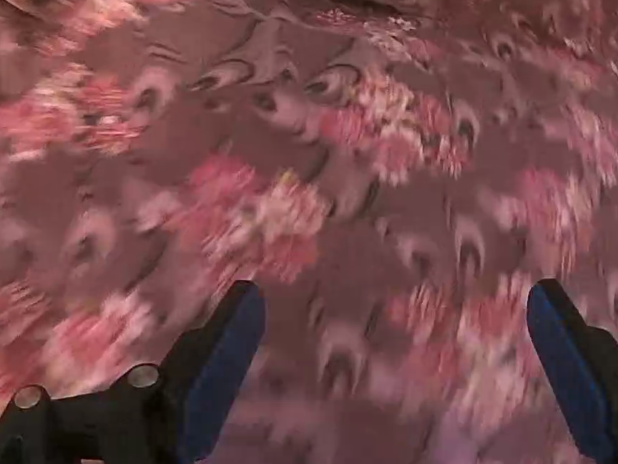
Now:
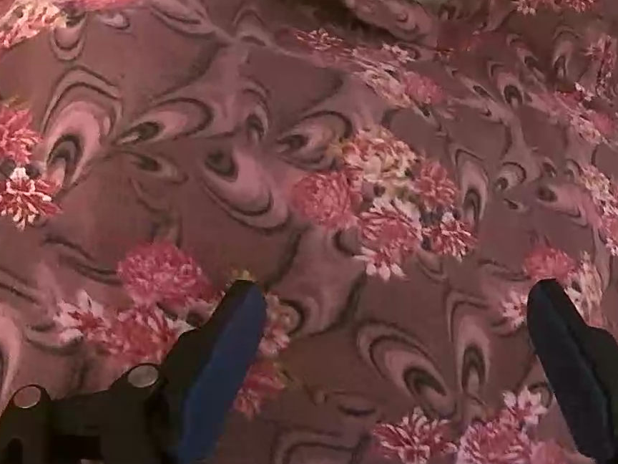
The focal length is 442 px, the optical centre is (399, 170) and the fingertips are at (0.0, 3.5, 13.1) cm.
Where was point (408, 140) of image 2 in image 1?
[407, 83]
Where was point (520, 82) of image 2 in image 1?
[512, 41]
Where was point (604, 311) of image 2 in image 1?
[594, 225]
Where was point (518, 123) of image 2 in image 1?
[510, 73]
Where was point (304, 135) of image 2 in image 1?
[325, 82]
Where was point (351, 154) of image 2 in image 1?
[363, 94]
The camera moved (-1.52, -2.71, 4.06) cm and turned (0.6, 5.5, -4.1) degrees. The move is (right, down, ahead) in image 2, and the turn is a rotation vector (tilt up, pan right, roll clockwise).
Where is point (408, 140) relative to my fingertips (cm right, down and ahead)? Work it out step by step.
In image 1: (407, 83)
Lens distortion: small
With the camera's turn undone = (407, 83) rotated by (-0.6, -5.5, 4.1) degrees = (371, 87)
Shift in y = 87 - 140 = -53 px
Pixels from centre = 87 - 170 = -83 px
Depth = (focal length · move down - pixels from centre · move ahead) / shift = (442 · (-2.71) - (-83) · 4.06) / (-53) = (-1197.82 - (-336.98)) / (-53) = -860.84 / (-53) = 16.2 cm
Right of the camera = (x - centre x) · depth / focal length = (408 - 399) · 16.2 / 442 = 0.3 cm
Down from the camera = (y - centre y) · depth / focal length = (140 - 170) · 16.2 / 442 = -1.1 cm
Offset = (right, down, depth) - fingertips = (0.3, -1.1, 16.2) - (0.0, 3.5, 13.1) = (0.3, -4.6, 3.1) cm
Between the fingers? no
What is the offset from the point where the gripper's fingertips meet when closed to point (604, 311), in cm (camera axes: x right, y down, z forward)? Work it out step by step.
In image 1: (594, 225)
Lens distortion: too large to triangulate
Depth by eye ≈ 17.7 cm
Right of the camera ≈ 9.2 cm
Down from the camera ≈ 6.3 cm
Offset = (right, down, depth) - fingertips = (9.2, 6.3, 17.7) - (0.0, 3.5, 13.1) = (9.2, 2.8, 4.6) cm
Between the fingers? no
